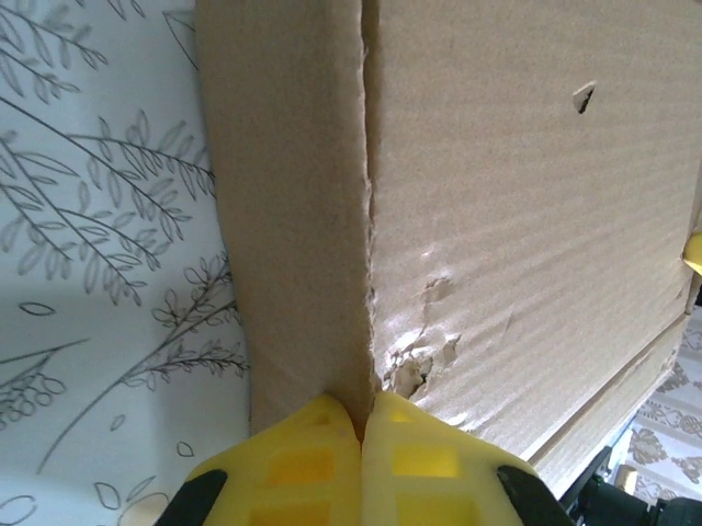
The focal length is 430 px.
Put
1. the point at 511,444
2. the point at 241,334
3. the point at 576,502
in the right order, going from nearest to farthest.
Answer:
the point at 241,334 < the point at 511,444 < the point at 576,502

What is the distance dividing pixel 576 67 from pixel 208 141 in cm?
9.2

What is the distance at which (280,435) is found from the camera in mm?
73

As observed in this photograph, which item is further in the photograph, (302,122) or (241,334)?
(241,334)

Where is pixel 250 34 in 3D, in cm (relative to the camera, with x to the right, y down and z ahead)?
(-1.9, -4.2, 7.8)

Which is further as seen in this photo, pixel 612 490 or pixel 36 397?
pixel 612 490

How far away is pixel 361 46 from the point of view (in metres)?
0.065

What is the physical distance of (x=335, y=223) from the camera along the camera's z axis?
75 millimetres

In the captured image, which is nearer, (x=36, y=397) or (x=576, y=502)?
(x=36, y=397)

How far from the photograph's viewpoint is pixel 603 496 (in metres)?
0.505

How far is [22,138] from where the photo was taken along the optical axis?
7.7 cm

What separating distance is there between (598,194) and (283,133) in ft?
0.342

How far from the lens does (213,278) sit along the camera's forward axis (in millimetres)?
111

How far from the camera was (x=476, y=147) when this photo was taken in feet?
0.287

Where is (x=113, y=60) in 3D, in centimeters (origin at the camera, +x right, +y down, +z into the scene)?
(-4.8, -4.1, 8.5)

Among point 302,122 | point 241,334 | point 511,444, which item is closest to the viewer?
point 302,122

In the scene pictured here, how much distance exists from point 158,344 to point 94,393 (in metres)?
0.017

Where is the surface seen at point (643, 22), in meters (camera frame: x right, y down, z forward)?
(0.086, -0.072, 0.127)

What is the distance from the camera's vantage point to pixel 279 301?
96 mm

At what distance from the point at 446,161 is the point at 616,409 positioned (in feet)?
0.697

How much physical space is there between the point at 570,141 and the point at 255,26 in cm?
8.4

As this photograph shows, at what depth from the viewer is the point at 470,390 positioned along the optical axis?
0.377 feet
